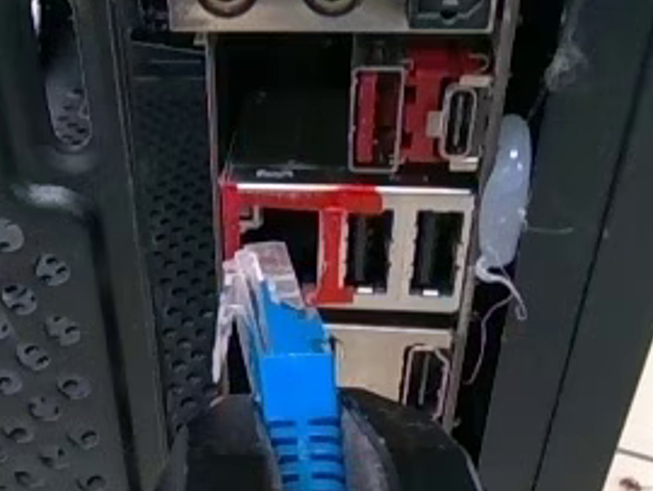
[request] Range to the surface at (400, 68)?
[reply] About 0.118 meters.
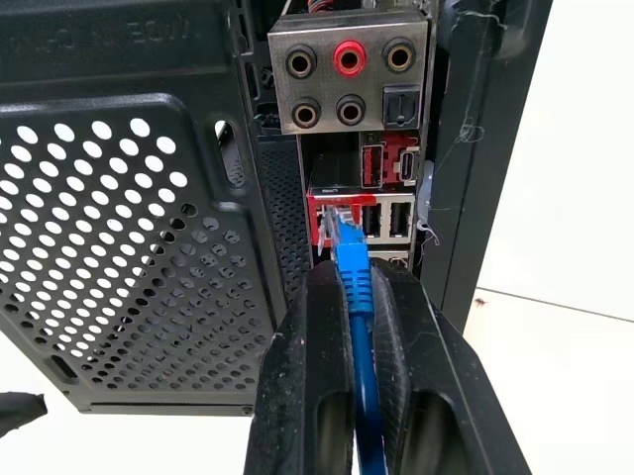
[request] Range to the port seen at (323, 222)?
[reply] About 0.126 meters.
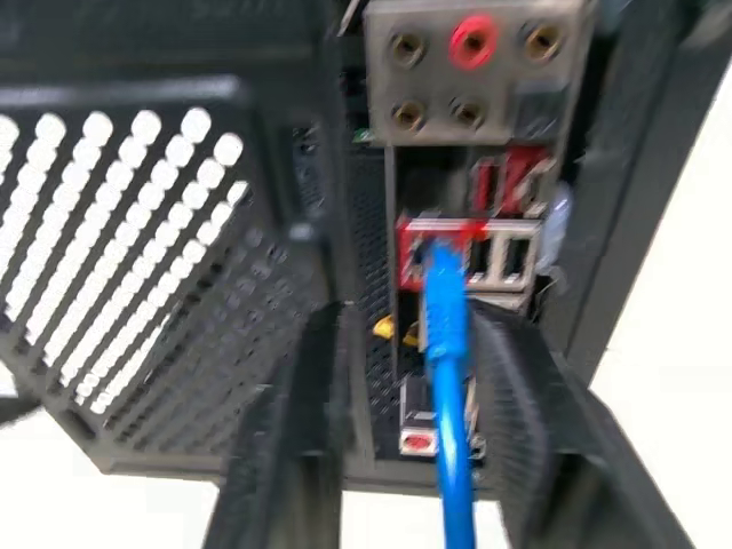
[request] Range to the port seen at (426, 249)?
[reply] About 0.113 meters.
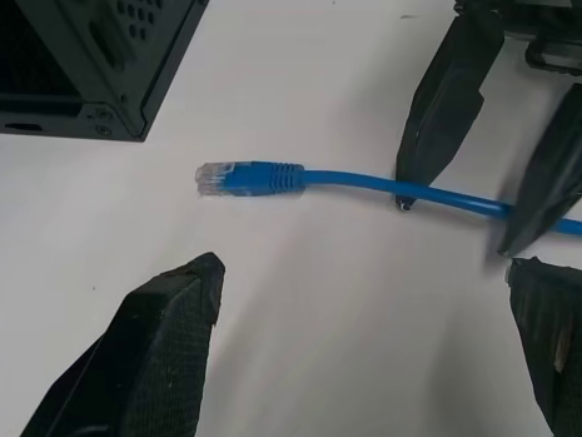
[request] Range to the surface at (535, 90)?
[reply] About 0.194 meters.
